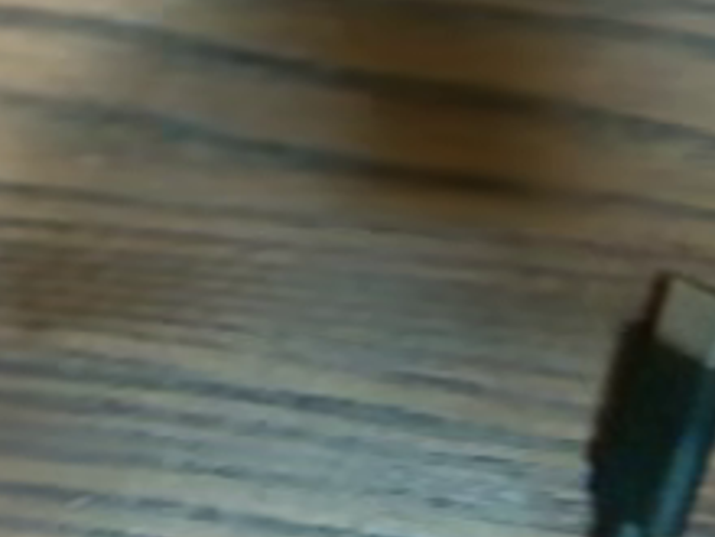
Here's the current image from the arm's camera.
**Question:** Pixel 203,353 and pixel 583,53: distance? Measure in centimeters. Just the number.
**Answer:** 5.5

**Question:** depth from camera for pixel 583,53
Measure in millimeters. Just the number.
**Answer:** 112

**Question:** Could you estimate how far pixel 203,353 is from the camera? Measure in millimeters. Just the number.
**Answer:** 125

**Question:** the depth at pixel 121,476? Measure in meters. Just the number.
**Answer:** 0.130

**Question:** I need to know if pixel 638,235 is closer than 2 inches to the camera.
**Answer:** no

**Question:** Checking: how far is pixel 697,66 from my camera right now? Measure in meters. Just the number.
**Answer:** 0.111

